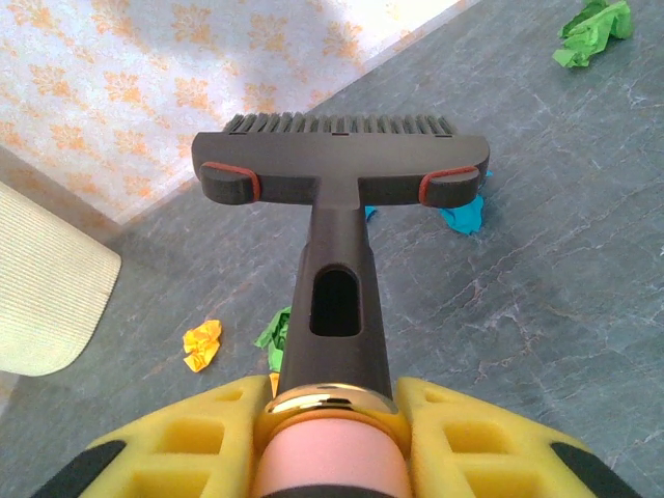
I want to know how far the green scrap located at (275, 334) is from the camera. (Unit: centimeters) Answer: Maybe 32.6 centimeters.
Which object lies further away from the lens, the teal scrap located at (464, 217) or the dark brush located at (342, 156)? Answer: Farther: the teal scrap
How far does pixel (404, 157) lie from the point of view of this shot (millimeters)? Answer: That's 188 millimeters.
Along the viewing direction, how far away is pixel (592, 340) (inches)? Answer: I'd estimate 8.7 inches.
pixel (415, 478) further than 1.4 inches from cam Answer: Yes.
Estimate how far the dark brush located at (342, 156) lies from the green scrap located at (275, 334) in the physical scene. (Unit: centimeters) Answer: Best guess: 18.7 centimeters.
